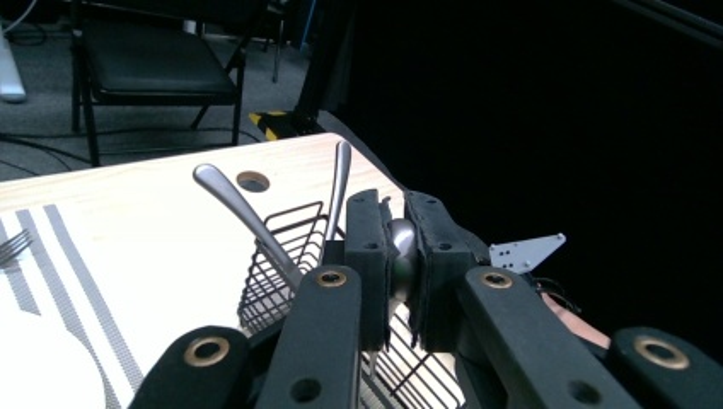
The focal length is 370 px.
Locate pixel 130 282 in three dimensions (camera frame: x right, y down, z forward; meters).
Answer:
(-0.234, 0.078, 0.372)

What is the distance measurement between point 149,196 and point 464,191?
106.7cm

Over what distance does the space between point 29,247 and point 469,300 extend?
453 mm

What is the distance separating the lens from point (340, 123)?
1776 mm

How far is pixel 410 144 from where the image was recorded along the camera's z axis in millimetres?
1500

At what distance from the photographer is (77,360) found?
278 mm

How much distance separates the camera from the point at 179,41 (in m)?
1.238

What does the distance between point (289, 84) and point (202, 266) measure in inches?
78.36

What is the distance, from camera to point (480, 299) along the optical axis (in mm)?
67

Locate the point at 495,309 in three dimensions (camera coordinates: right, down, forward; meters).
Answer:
(0.023, 0.018, 0.064)

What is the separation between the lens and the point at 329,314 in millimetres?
62

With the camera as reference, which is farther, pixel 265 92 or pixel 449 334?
pixel 265 92

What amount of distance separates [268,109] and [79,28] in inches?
41.02

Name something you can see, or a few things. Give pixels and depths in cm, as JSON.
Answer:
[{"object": "fork", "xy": [11, 249], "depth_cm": 34.6}]

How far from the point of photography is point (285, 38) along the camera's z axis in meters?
2.493

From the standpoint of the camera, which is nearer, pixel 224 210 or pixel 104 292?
pixel 104 292

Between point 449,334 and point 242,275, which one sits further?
point 242,275

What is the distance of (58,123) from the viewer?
1.359 metres
